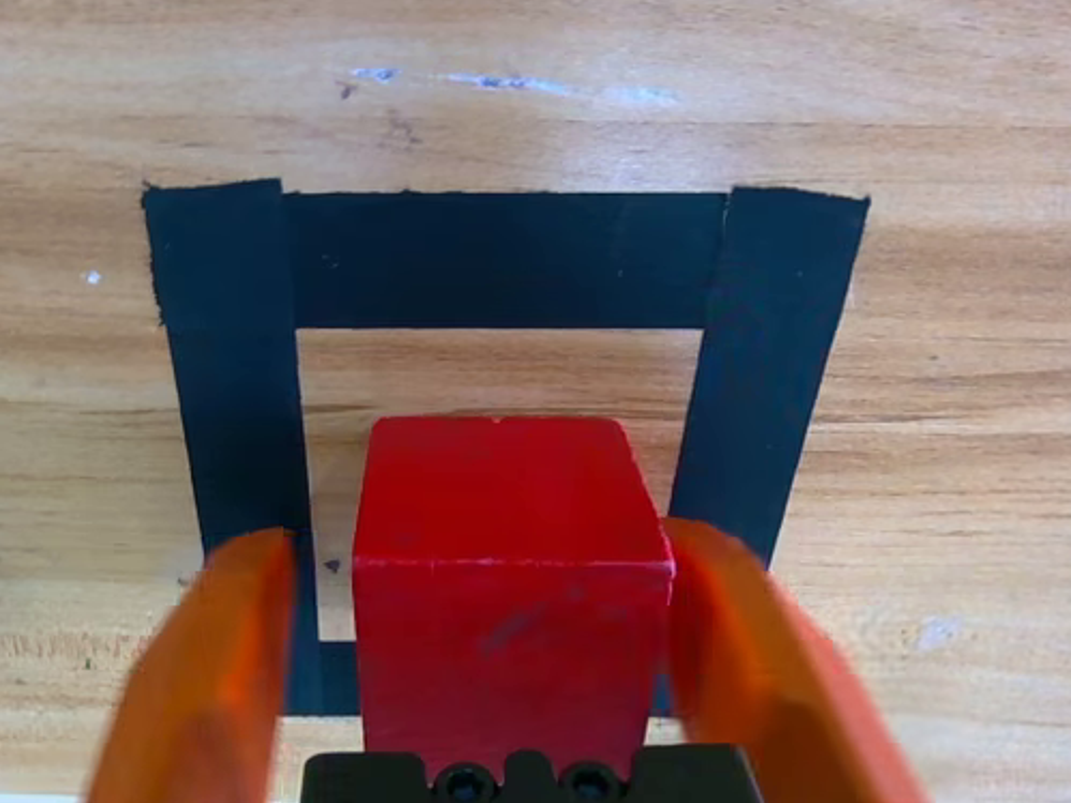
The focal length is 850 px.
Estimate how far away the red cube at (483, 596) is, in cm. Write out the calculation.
Real span ≈ 3.9 cm
Opposite edges: (355, 596), (670, 596)
Apparent span = 670 - 355 = 315 px
Depth = focal length · real span / apparent span = 850 · 3.9 / 315 = 10.5 cm
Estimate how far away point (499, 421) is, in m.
0.13
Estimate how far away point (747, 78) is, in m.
0.11
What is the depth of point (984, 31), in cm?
10.7
